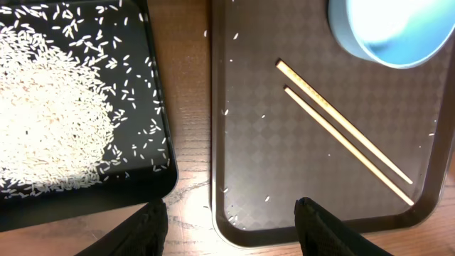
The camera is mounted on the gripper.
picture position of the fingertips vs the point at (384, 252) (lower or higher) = higher
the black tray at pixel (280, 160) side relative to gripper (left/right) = right
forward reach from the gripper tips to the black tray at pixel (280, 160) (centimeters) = 15.1
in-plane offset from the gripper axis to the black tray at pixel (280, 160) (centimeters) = 5.9 right, then 7.7 down
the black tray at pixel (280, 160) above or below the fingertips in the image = above
